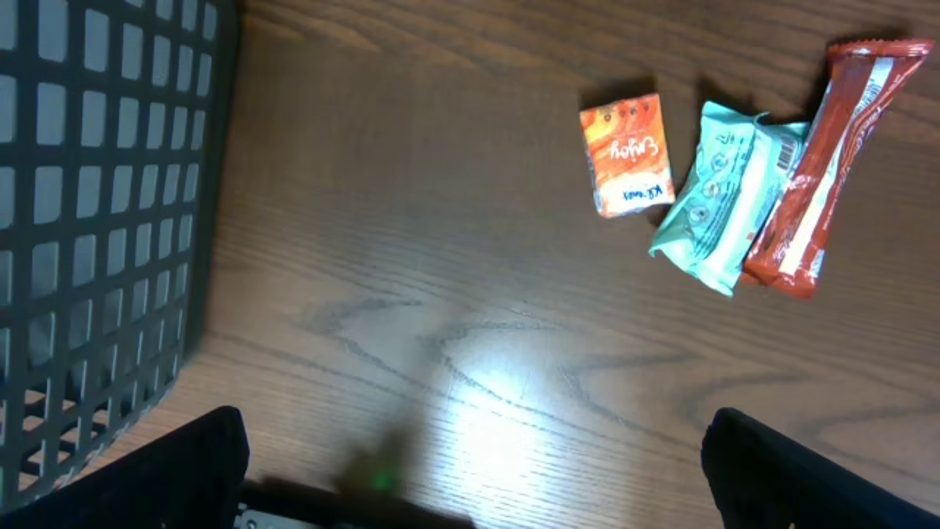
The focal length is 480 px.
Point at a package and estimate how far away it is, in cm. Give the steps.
Pixel: (749, 152)
Endpoints: (696, 277), (757, 116)
Size in the image = √((757 − 696)² + (277 − 116)²) = 172 px
Real size ≈ 11.6 cm
Distance = focal length × real size ÷ size in the image = 480 × 11.6 ÷ 172 = 32.4 cm
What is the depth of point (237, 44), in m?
0.359
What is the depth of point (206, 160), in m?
0.346
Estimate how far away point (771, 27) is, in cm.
32.5
